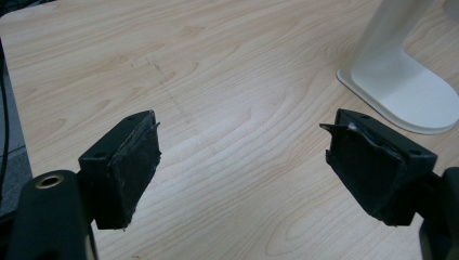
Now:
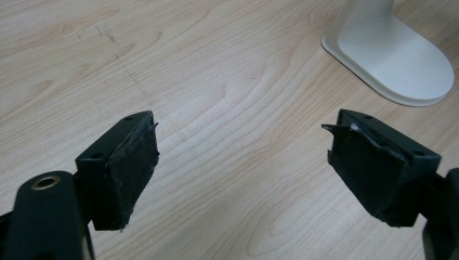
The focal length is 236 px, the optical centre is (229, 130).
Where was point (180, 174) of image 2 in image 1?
[210, 182]
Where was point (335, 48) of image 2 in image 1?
[348, 79]
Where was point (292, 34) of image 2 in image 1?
[310, 66]
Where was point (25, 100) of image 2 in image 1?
[89, 114]
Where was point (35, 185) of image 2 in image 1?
on the gripper
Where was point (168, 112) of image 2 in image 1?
[202, 129]
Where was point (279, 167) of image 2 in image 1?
[296, 181]
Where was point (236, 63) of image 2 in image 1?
[260, 90]
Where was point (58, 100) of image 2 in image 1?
[114, 115]
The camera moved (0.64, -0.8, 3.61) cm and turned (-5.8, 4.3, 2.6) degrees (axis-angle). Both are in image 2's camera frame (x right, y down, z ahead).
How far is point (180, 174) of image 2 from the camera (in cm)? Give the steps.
Match in image 1: (210, 182)
Lens distortion: small
With the camera's turn undone = (210, 182) rotated by (5.8, -4.3, -2.6) degrees = (194, 159)
Disparity in y = 159 - 174 = -15 px
Pixels from centre = 159 - 130 = 29 px
Depth = (focal length * move down - pixels from centre * move ahead) / disparity = (236 * (-0.8) - 29 * 3.61) / (-15) = (-188.8 - 104.69) / (-15) = -293.49 / (-15) = 19.6 cm
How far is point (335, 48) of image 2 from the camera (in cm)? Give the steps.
Match in image 1: (348, 79)
Lens distortion: small
With the camera's turn undone = (348, 79) rotated by (5.8, -4.3, -2.6) degrees = (327, 51)
Disparity in x = 327 - 335 = -8 px, too small to triangulate
Depth by eye: about 25.5 cm
